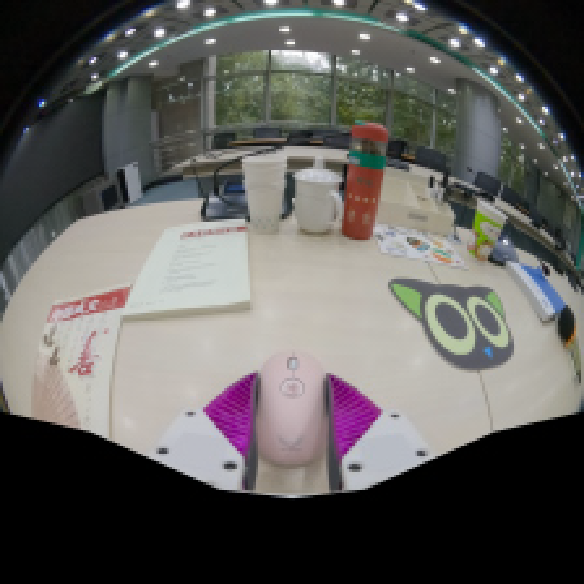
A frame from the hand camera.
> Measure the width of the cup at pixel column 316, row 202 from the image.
0.077 m
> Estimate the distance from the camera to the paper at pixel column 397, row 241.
0.422 m
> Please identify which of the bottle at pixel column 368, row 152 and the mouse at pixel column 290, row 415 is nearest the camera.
the mouse
